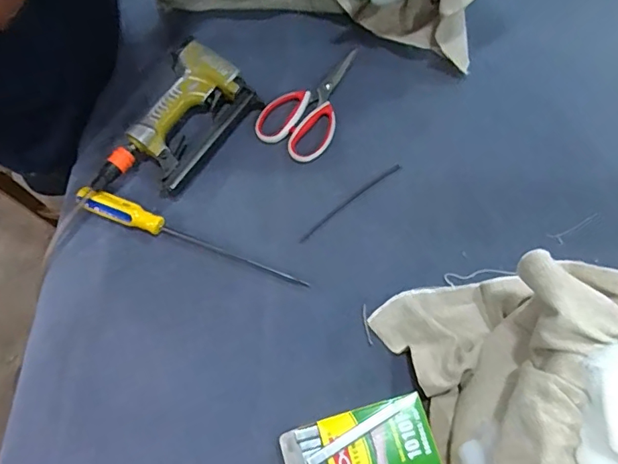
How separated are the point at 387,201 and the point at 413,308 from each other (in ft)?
0.475

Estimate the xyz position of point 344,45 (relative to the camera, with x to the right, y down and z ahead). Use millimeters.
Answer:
(51, -266, 704)

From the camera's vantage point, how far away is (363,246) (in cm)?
60.7

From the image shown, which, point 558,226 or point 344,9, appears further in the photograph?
point 344,9

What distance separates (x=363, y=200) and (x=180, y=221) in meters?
0.235

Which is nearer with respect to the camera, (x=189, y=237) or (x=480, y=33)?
(x=189, y=237)

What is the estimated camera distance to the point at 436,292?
57.5 centimetres

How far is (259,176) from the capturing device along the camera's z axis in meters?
0.641

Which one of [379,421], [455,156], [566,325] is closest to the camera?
[566,325]

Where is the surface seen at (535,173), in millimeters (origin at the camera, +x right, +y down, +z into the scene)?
(295, -76, 642)

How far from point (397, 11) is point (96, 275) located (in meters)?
0.518

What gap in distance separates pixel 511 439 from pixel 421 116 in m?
0.411

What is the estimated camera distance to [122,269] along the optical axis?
59.6cm

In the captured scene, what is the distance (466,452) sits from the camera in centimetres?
45.5

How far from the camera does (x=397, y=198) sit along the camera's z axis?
632 millimetres

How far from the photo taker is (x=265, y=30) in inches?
27.96

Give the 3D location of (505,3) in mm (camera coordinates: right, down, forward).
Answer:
(281, -327, 704)

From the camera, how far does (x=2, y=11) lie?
41.3cm

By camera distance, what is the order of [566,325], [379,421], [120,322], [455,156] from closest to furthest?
[566,325], [379,421], [120,322], [455,156]

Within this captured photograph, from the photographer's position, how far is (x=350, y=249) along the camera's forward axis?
60.5 centimetres

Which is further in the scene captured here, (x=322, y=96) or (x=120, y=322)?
(x=322, y=96)

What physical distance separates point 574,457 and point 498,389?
103 mm

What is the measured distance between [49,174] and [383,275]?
1.532 feet
